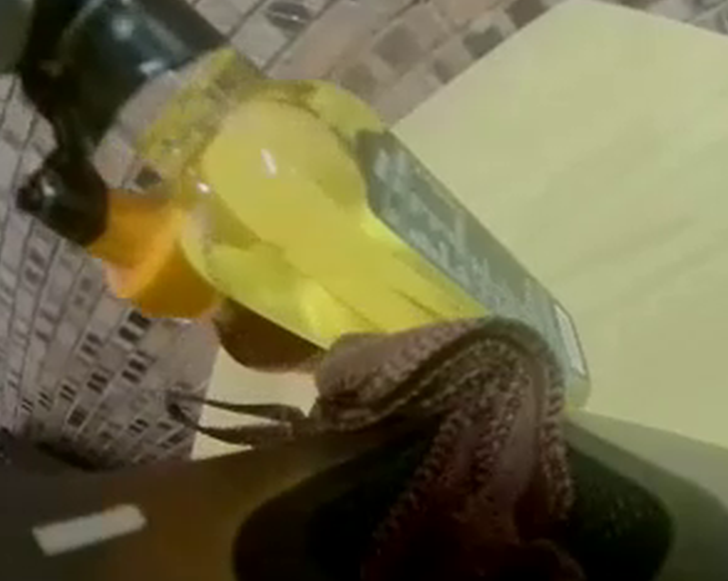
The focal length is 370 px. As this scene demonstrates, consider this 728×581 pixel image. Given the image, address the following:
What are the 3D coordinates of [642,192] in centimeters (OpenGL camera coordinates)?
(13.4, 4.6, -14.5)

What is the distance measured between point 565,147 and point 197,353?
2.987ft

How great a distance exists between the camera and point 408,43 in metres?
0.403

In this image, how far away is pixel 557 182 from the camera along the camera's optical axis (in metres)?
0.196

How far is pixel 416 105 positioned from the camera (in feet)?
1.518

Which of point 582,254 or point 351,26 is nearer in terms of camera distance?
point 582,254

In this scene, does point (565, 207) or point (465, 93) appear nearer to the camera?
point (565, 207)

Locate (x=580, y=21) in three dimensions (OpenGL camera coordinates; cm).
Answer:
(20.2, 27.5, -27.5)

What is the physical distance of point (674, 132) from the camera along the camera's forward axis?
14.1 cm

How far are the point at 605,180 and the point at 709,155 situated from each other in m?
0.058

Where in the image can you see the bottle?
(299,222)

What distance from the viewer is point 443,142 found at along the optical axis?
0.345m

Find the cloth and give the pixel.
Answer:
(450,460)

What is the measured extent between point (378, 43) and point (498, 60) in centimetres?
15.0

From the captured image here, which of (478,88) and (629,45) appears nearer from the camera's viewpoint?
(629,45)

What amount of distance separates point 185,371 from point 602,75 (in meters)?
1.051

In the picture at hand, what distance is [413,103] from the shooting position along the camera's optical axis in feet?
1.510

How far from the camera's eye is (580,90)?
0.726 ft

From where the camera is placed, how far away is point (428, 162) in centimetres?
34.5
